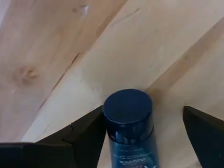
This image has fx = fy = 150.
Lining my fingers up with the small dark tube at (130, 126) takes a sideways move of 1 cm to the left.
